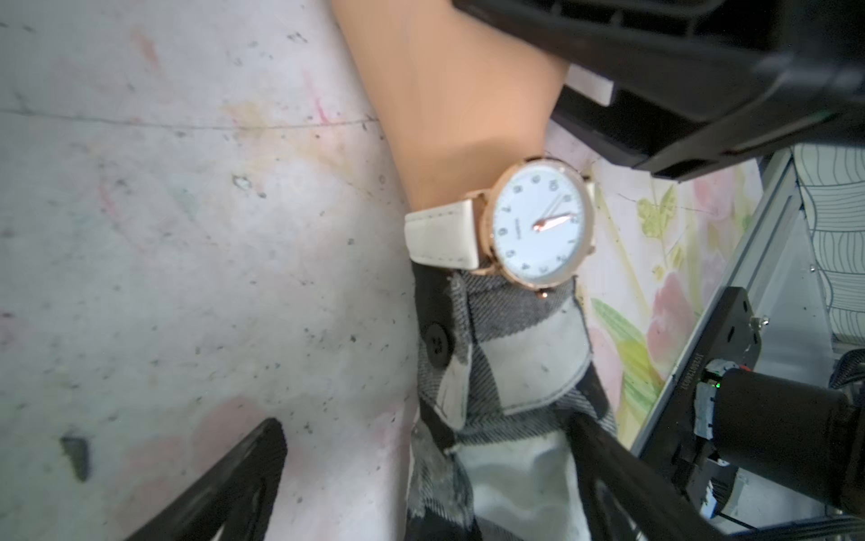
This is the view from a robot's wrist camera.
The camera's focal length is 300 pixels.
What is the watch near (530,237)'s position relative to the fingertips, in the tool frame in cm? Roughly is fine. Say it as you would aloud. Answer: Right three centimetres, up six centimetres, forward one centimetre.
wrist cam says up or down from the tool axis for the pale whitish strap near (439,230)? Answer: Up.
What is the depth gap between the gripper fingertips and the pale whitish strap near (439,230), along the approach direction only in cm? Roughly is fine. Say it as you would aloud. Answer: Two centimetres.
